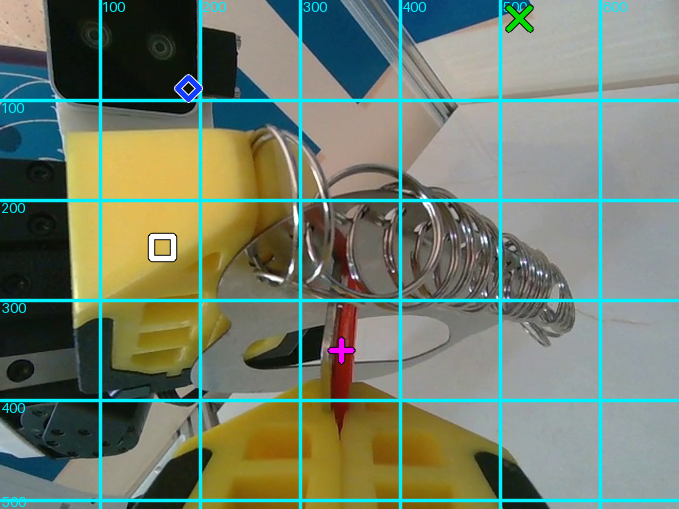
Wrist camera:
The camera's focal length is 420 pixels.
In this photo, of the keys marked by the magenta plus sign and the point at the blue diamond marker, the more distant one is the point at the blue diamond marker.
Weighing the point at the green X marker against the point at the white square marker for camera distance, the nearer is the point at the white square marker.
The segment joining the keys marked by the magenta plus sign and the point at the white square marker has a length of 3.8cm.
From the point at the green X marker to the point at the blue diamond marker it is 56.6cm.
